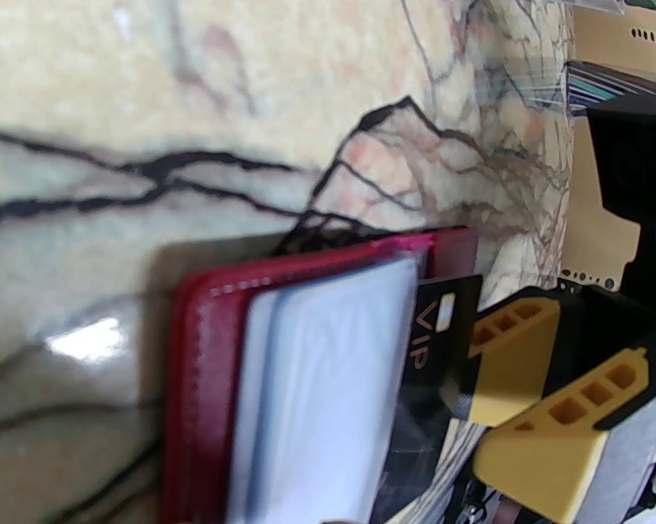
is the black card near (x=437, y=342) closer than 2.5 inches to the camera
no
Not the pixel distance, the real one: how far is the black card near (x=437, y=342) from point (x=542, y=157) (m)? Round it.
Roughly 0.25 metres.
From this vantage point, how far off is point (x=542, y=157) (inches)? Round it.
Depth: 14 inches.
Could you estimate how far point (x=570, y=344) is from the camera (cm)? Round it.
19 centimetres.
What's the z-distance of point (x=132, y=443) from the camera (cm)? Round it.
Its depth is about 7 centimetres.
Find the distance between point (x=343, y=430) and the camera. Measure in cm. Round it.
It's 11 centimetres away.
